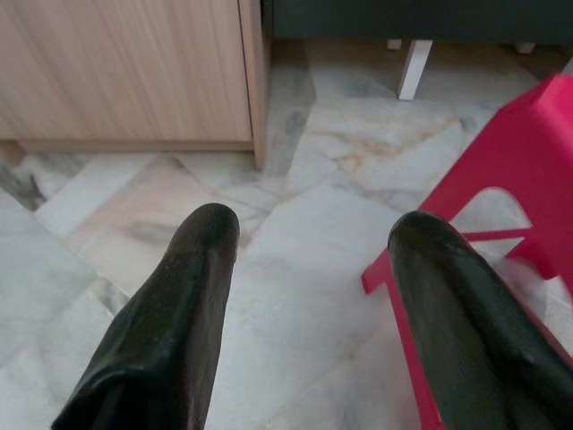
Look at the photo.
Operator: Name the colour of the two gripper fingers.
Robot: Black
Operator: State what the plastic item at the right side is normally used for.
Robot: It is normally used for sitting on.
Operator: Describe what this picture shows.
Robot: Two dark gripper fingers point across a marble-look floor, with a pinkish-red plastic stool on the right and wooden-looking furniture at the top left.
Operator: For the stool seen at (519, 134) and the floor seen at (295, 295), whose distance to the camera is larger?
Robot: The floor.
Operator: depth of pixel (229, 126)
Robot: 724 mm.
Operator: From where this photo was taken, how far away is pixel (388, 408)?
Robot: 553 mm.
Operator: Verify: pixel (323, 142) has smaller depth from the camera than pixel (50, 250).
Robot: Nope.
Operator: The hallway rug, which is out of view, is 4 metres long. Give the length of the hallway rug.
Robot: The hallway rug is 4 metres long.
